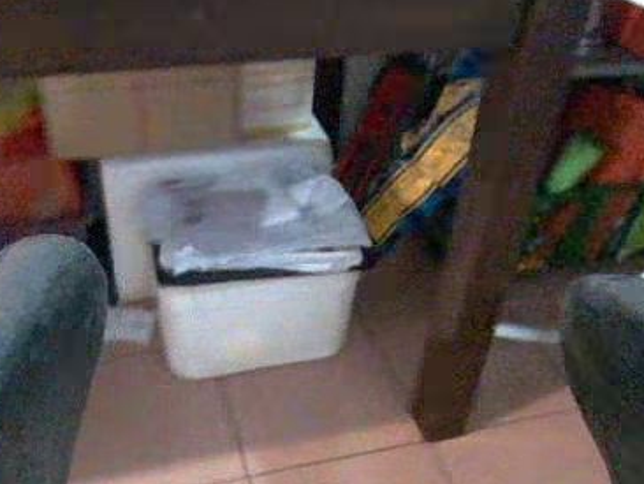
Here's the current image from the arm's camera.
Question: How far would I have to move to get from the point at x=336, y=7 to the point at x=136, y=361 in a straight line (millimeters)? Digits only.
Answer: 750

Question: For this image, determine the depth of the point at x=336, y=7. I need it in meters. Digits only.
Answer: 0.624

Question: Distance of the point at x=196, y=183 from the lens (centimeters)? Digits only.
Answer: 113.0

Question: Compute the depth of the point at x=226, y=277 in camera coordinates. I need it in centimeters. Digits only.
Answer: 100.4

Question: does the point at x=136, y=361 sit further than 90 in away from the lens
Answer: No

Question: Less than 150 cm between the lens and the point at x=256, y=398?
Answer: Yes

